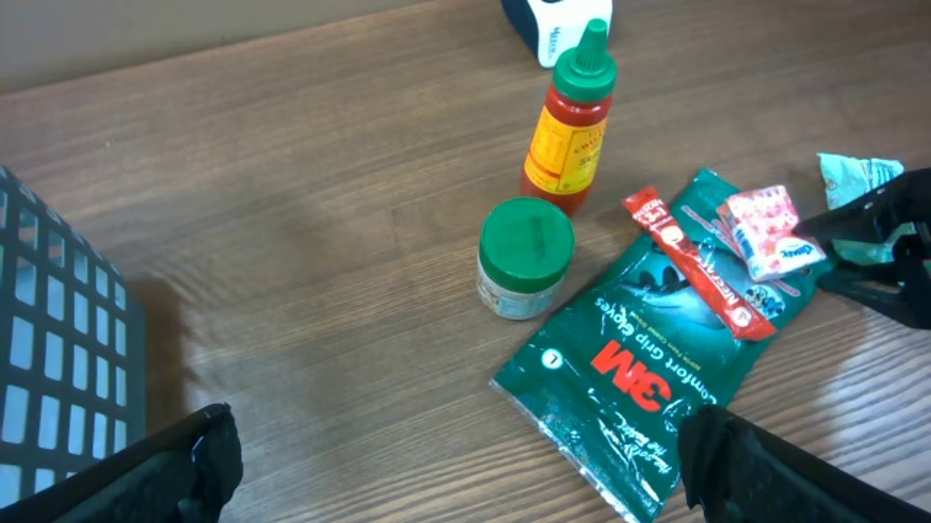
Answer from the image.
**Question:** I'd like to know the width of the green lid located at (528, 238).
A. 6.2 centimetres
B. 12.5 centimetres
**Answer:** A

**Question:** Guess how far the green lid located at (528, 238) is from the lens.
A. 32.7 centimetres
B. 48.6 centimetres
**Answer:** A

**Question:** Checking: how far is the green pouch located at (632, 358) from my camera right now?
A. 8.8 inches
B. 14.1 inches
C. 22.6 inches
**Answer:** B

